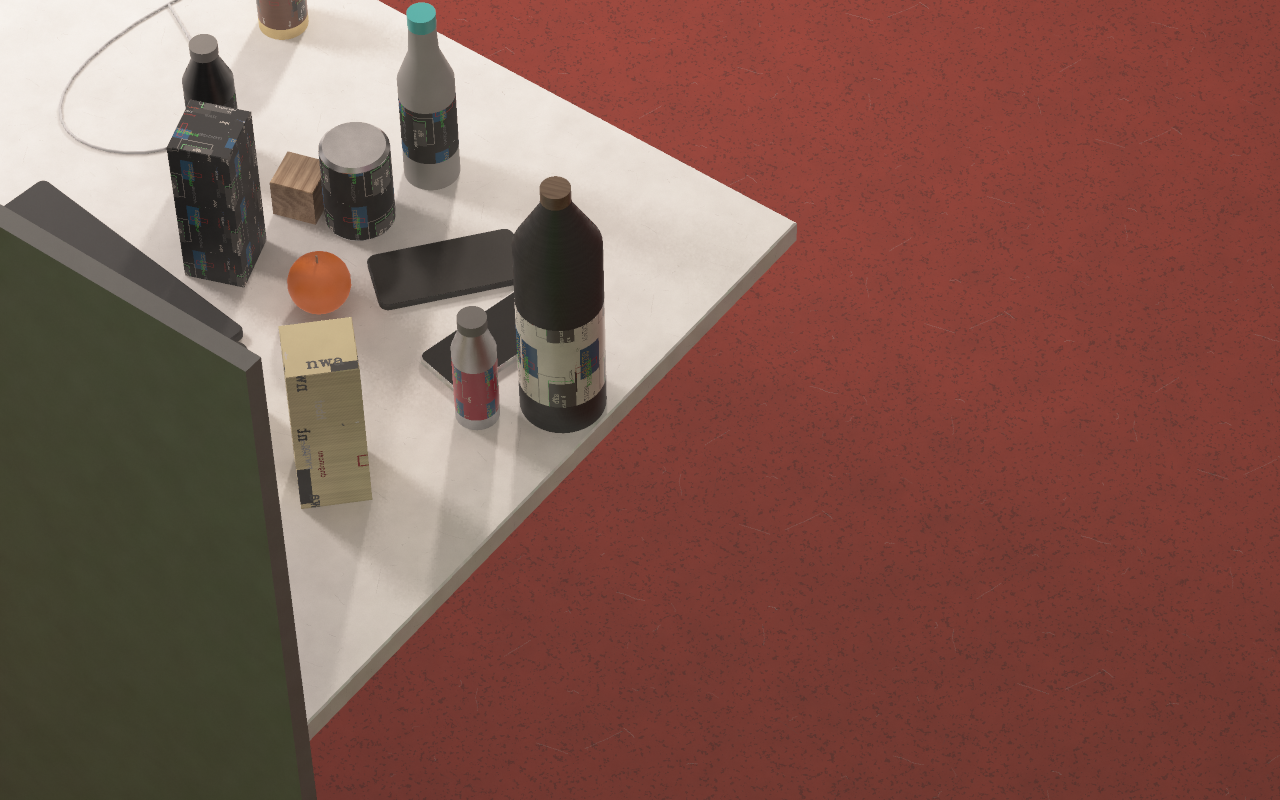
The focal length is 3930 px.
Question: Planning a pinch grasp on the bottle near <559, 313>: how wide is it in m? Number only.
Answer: 0.09

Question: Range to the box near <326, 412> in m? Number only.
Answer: 3.76

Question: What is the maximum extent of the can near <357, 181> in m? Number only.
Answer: 0.13

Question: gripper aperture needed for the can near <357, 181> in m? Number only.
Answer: 0.07

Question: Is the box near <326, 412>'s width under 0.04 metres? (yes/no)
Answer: no

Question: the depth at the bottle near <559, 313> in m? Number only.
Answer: 3.79

